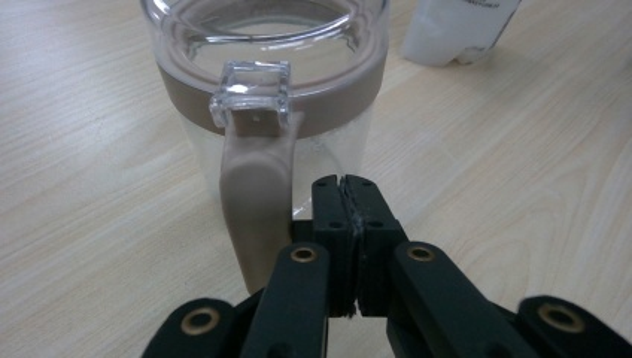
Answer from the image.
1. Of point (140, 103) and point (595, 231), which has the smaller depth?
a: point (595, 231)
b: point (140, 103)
a
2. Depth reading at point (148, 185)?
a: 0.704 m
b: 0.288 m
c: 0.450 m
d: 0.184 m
d
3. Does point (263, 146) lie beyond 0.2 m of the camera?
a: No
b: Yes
a
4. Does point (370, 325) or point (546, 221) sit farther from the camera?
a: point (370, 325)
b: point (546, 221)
b
